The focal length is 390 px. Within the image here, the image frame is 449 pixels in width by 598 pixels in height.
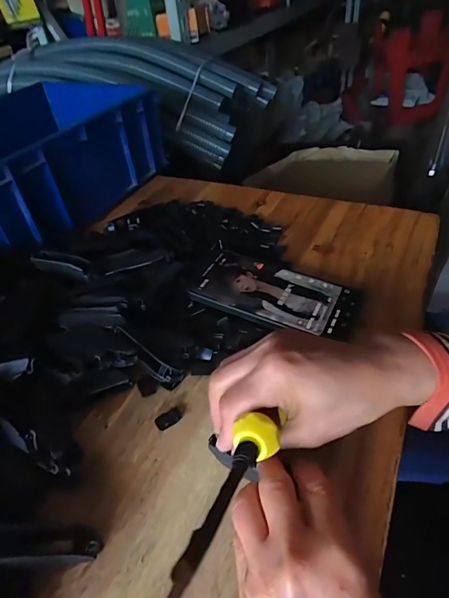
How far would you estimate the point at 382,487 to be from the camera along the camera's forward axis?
0.25 meters

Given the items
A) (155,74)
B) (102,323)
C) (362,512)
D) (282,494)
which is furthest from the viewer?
(155,74)

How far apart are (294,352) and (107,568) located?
0.575 feet

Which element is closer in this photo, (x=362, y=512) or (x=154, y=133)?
(x=362, y=512)

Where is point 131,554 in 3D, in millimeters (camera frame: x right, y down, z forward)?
(-58, 160, 241)

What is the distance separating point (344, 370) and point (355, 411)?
24 mm

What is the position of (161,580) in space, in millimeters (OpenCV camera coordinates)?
(-37, 168, 230)

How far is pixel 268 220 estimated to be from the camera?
0.51 meters

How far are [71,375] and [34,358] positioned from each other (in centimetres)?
3.9

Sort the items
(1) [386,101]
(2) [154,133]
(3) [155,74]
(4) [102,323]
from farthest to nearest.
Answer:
(1) [386,101] → (3) [155,74] → (2) [154,133] → (4) [102,323]

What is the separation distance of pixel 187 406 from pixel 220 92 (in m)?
0.71

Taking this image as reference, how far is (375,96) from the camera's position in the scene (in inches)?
88.58

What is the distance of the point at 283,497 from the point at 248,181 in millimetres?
968

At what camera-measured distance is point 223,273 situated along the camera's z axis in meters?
0.40

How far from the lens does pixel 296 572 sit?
0.17m

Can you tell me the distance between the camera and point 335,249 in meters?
0.45

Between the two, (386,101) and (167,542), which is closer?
(167,542)

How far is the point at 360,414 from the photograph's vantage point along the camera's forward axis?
0.23m

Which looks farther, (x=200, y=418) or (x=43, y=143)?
(x=43, y=143)

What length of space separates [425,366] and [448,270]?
2.318ft

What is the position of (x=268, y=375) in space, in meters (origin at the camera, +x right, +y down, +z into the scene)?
(0.025, 0.045, 0.224)

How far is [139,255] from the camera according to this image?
424mm

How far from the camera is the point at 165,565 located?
0.23 m
